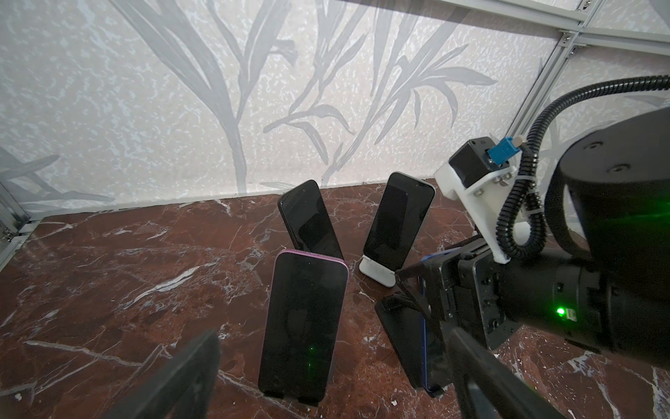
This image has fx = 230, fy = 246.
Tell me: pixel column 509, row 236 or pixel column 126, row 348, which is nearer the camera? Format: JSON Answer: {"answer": "pixel column 509, row 236"}
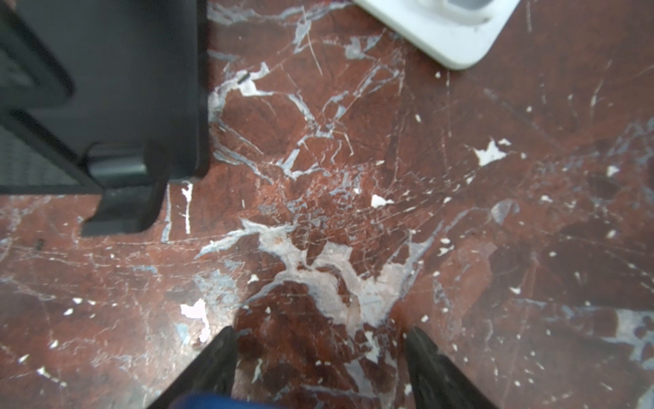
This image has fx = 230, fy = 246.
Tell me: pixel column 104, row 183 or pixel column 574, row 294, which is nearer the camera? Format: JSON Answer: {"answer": "pixel column 104, row 183"}
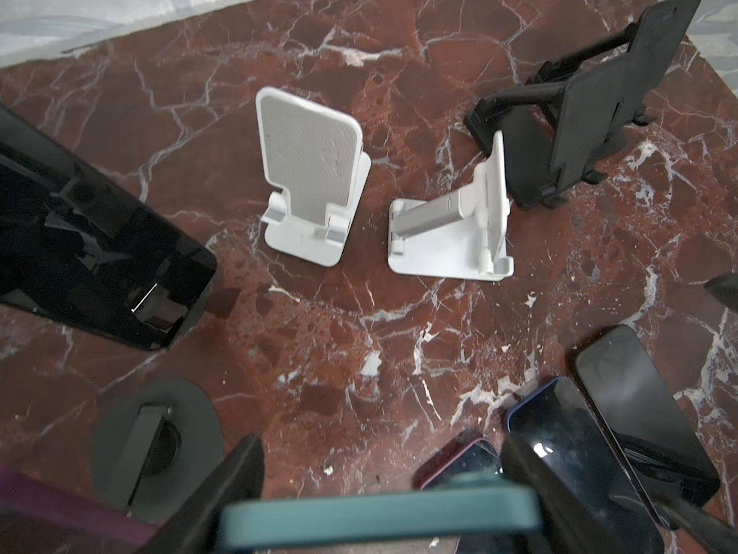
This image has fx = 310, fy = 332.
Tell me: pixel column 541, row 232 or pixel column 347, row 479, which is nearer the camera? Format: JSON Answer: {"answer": "pixel column 347, row 479"}
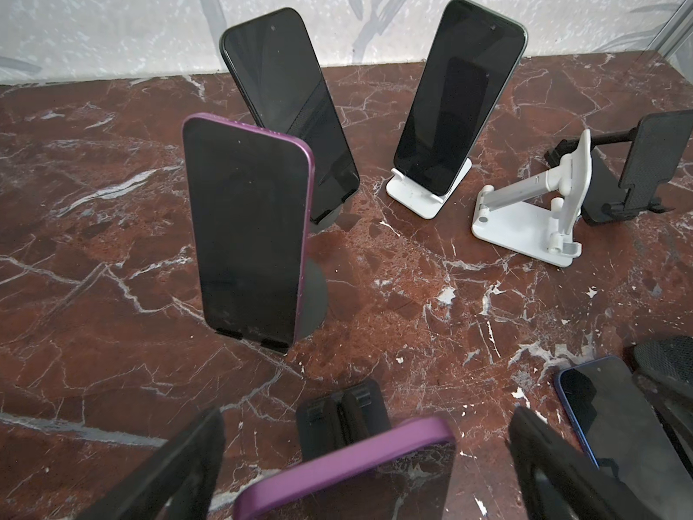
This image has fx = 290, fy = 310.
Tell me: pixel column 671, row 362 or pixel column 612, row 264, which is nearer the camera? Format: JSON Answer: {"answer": "pixel column 671, row 362"}
